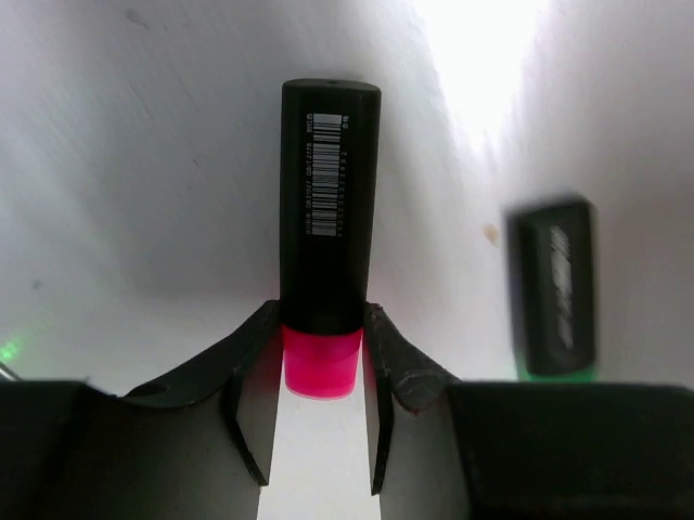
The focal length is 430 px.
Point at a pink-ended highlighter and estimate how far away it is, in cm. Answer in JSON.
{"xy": [331, 116], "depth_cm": 10.2}
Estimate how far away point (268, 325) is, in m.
0.118
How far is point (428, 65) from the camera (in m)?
0.114
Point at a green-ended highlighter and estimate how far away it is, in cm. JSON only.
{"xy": [550, 235], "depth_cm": 13.2}
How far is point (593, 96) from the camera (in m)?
0.119
